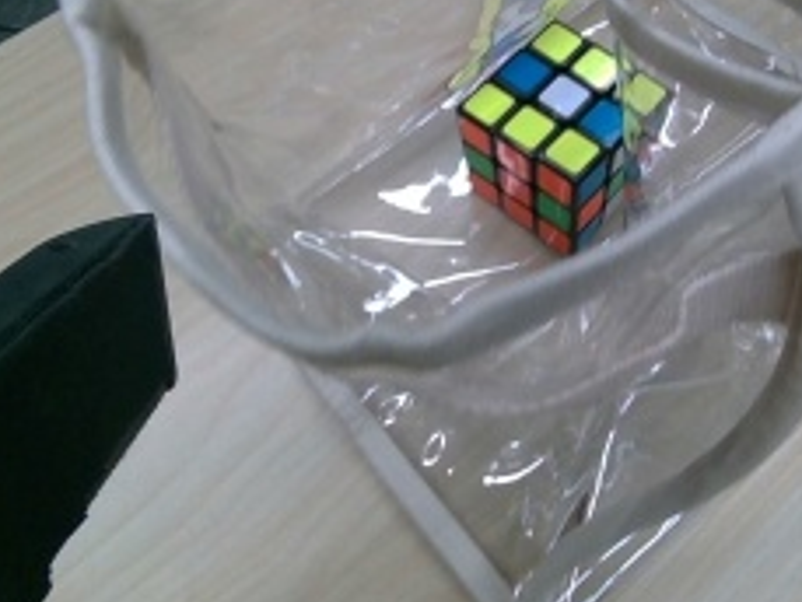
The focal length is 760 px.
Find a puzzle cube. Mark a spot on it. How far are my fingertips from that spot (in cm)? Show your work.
Where the fingertips would meet: pixel (534, 253), depth ≈ 11.4 cm
Puzzle cube: pixel (548, 117), depth ≈ 28.3 cm
Ahead = object depth − fingertip depth = 28.3 − 11.4 = 16.9 cm
Right of the fingertips ≈ 2.0 cm
Down from the fingertips ≈ -4.0 cm
Distance = √(ahead² + right² + down²) = √(16.9² + 2.0² + (-4.0)²) = 17.5 cm
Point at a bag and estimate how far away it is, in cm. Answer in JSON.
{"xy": [565, 390], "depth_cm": 28.4}
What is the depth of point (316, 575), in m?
0.261
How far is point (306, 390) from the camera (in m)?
0.291
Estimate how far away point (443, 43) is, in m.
0.367
